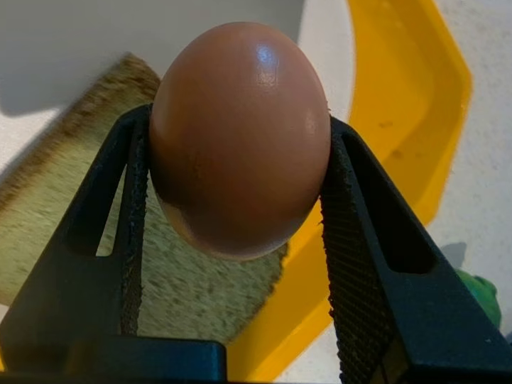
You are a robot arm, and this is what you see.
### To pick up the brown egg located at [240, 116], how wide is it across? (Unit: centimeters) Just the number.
4.1

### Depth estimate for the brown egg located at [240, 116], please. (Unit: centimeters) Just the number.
9.5

